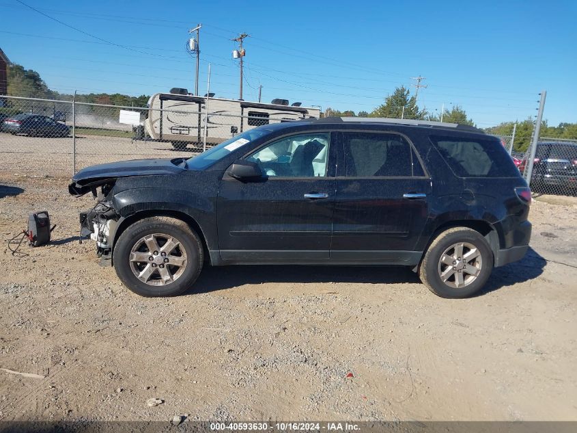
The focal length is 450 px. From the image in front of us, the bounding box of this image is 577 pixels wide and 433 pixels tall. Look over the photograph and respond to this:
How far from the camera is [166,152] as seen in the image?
66.6ft

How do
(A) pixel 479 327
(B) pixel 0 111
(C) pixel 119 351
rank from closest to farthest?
(C) pixel 119 351 → (A) pixel 479 327 → (B) pixel 0 111

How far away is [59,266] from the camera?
505 centimetres

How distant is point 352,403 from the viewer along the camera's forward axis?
118 inches

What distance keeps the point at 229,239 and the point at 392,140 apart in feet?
6.56

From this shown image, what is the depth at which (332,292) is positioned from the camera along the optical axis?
487 cm

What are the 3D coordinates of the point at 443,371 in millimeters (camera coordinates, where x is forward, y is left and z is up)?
(3477, -1199, -1194)

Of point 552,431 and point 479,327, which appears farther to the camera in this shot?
point 479,327

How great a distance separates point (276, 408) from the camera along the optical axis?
289 cm

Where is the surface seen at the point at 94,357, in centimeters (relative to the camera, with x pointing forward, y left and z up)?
(332, 143, -104)

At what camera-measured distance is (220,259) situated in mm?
4512

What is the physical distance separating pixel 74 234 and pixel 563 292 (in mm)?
6395

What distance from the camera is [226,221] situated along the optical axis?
4.41 meters

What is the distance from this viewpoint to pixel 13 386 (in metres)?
2.91

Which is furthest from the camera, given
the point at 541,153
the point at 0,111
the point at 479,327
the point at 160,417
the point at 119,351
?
the point at 0,111

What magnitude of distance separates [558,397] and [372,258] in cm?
203

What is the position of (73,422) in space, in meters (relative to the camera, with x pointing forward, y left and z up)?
(2.63, 1.26, -1.20)

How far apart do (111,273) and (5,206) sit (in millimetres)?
4010

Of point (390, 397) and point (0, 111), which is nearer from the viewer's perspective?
point (390, 397)

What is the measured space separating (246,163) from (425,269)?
87.2 inches

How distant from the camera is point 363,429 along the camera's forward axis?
2.75m

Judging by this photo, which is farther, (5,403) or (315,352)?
(315,352)

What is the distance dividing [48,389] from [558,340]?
13.8ft
